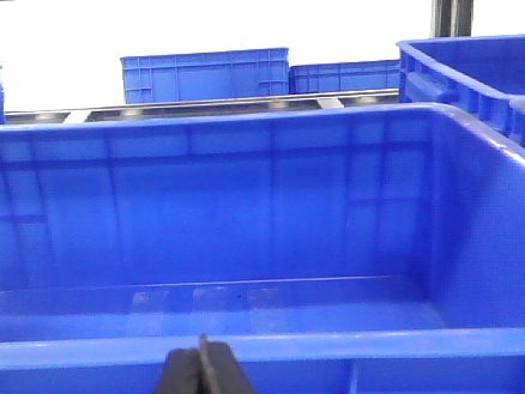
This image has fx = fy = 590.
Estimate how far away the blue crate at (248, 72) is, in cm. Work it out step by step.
Real span ≈ 41.6 cm
Edge pixels: (124, 81), (287, 71)
Span in pixels = √((287 - 124)² + (81 - 71)²) = 163 px
Distance from the camera = focal length · real span / span in pixels = 590 · 41.6 / 163 = 150.6 cm
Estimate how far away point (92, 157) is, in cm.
50.3
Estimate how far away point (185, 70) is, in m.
1.492
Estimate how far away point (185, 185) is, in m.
0.511
